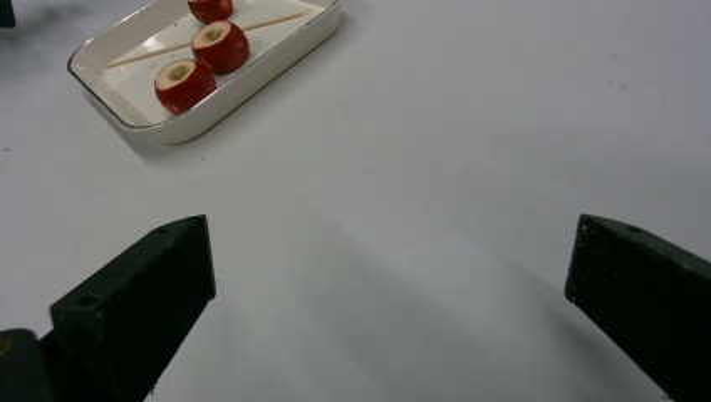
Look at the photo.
The skewer at (277, 20) is further than the fruit at (183, 82) by how much in millimeters?
57 mm
Which lies at the greater depth: the tray at (243, 89) or the spot at (227, 297)?
the tray at (243, 89)
How much extra depth does the spot at (197, 170) have over the spot at (399, 372) in millimeters?
72 mm
Depth-wise, the spot at (210, 180) or the spot at (594, 235): which comes first?
the spot at (594, 235)
Relative to the camera, is the spot at (396, 74) nearer than the spot at (282, 176)?
no
